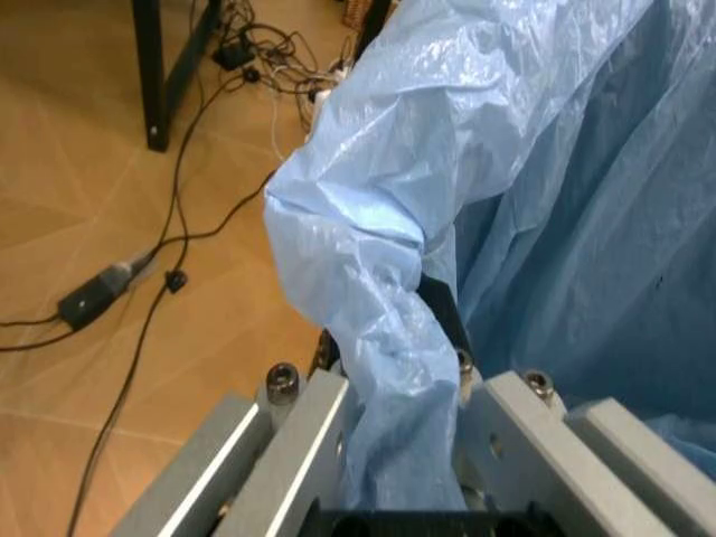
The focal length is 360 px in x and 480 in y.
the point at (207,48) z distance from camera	1.449 meters
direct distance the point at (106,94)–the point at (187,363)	0.809 meters
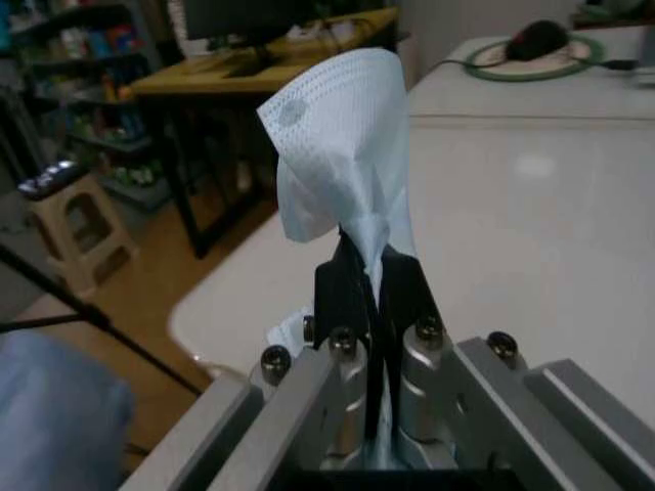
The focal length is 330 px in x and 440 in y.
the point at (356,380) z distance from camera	0.089 meters
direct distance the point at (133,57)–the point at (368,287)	2.680 meters
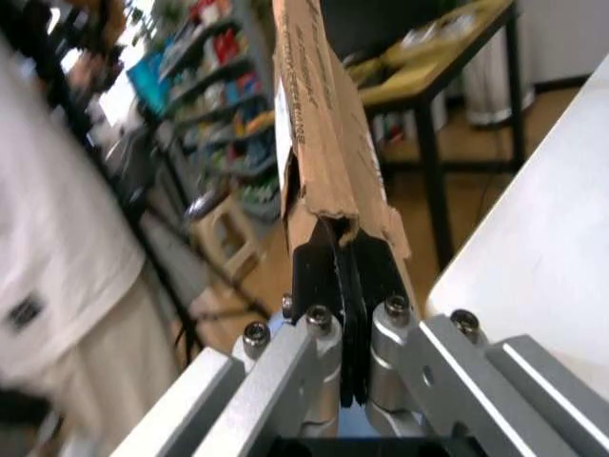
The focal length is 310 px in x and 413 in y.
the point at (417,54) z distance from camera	1.158 meters
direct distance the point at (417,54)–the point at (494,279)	1.055 meters
